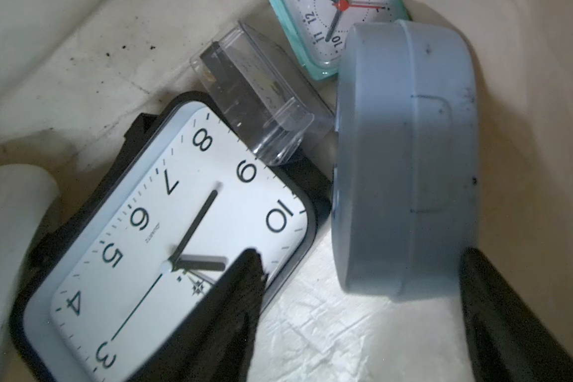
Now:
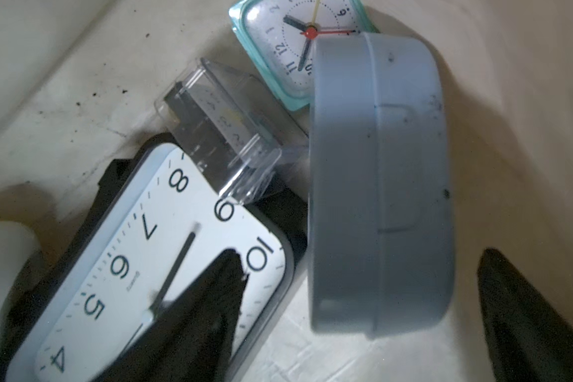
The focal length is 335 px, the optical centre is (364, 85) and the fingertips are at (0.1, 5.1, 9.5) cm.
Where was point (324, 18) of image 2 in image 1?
out of view
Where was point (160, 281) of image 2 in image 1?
[180, 236]
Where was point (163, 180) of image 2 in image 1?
[187, 139]
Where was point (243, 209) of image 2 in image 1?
[268, 171]
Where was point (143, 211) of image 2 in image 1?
[165, 166]
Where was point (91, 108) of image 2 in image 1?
[120, 60]
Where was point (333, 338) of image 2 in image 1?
[351, 297]
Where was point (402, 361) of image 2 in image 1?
[411, 321]
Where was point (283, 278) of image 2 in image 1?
[302, 240]
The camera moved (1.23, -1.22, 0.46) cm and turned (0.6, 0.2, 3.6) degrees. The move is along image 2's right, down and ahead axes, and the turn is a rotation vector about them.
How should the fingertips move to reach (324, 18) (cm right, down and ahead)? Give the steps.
In image 1: out of view, so can't triangulate
Depth ≈ 16.4 cm
Right of the camera ≈ -2.0 cm
Down from the camera ≈ -3.0 cm
From the fingertips = (right, down, depth) - fingertips = (-2.0, -3.0, 16.4) - (0.1, 5.1, 9.5) = (-2.1, -8.1, 6.9) cm
Between the fingers? no
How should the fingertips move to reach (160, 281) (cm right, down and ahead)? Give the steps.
In image 1: (180, 236)
Lens distortion: small
With the camera's turn undone = (180, 236) rotated by (-0.6, -0.2, -3.6) degrees = (188, 252)
Disparity in y = 252 - 281 = -29 px
Pixels from centre = 252 - 85 = 167 px
Depth = (focal length × move down - pixels from centre × move ahead) / disparity = (335 × (-1.22) - 167 × 0.46) / (-29) = (-408.7 - 76.82) / (-29) = -485.52 / (-29) = 16.7 cm
Right of the camera ≈ -10.1 cm
Down from the camera ≈ 9.1 cm
From the fingertips = (right, down, depth) - fingertips = (-10.1, 9.1, 16.7) - (0.1, 5.1, 9.5) = (-10.2, 4.0, 7.2) cm
Between the fingers? no
